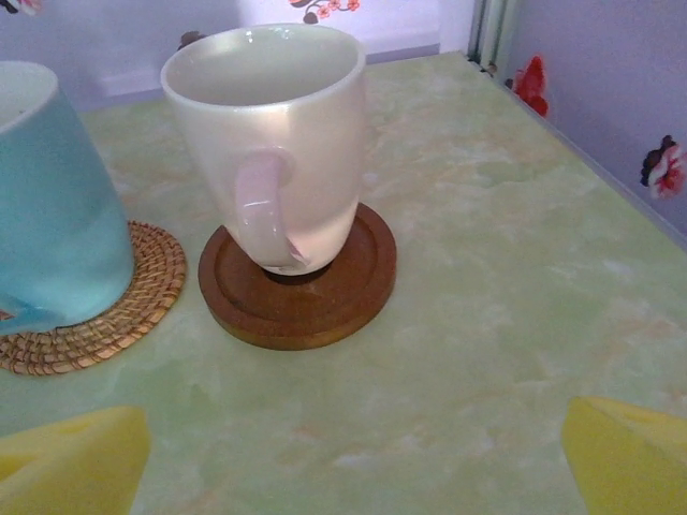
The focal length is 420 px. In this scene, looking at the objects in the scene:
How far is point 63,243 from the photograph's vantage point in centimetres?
17.3

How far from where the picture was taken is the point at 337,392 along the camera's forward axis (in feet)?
0.612

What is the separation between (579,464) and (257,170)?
12.1cm

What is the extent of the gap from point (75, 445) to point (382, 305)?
0.155 meters

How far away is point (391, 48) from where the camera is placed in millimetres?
457

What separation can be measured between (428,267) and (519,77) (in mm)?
330

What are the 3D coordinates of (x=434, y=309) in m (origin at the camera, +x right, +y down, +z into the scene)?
(0.045, 0.026, 0.214)

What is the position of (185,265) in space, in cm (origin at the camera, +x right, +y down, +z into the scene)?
(-9.3, 0.4, 24.0)

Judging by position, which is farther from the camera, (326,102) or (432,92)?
(432,92)

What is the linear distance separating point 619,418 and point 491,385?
0.368 ft

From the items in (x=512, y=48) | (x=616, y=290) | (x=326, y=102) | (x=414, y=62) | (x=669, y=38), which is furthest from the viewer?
(x=512, y=48)

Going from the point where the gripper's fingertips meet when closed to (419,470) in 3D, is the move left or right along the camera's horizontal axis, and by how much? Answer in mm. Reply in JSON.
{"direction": "right", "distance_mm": 27}

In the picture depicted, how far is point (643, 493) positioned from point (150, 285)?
0.735 feet

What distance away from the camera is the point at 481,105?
1.163 ft

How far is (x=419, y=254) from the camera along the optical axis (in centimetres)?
24.1

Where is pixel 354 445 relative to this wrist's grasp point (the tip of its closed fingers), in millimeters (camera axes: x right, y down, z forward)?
(2, 40, 77)

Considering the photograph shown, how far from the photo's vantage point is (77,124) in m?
0.173

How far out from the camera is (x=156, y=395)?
0.189 meters

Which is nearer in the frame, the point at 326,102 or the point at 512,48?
the point at 326,102

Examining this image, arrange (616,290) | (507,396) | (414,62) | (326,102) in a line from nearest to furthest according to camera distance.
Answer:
(326,102), (507,396), (616,290), (414,62)

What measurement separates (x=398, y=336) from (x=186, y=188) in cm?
18.8

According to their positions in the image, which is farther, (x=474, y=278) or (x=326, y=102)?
(x=474, y=278)

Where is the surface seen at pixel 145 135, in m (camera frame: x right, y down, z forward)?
(-0.169, -0.103, 0.348)

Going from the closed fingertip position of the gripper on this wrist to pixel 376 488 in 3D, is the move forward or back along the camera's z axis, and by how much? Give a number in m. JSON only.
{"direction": "forward", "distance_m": 0.066}

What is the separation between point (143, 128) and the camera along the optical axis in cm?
35.7

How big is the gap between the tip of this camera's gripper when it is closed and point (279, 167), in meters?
0.090

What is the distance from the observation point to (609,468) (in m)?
0.078
